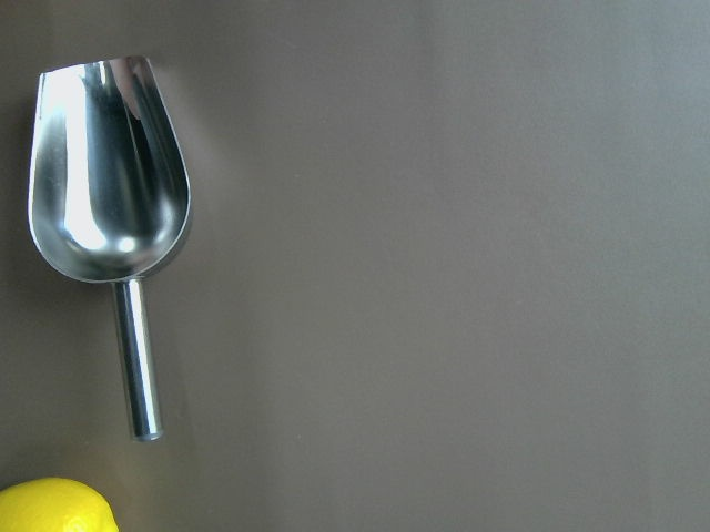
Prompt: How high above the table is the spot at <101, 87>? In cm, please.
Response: It's 1.7 cm up.

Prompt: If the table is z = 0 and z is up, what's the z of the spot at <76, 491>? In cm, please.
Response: It's 2.9 cm up.

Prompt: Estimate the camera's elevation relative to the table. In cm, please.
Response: It's 34.4 cm up.

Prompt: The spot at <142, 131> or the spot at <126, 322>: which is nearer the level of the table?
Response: The spot at <142, 131> is lower.

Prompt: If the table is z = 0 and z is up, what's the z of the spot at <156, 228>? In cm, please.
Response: Its height is 2.1 cm.

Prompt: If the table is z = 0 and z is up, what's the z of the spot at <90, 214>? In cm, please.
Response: Its height is 2.5 cm.

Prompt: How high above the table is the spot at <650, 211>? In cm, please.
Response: It's 0.0 cm up.

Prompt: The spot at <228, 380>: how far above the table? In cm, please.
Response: Its height is 0.0 cm.

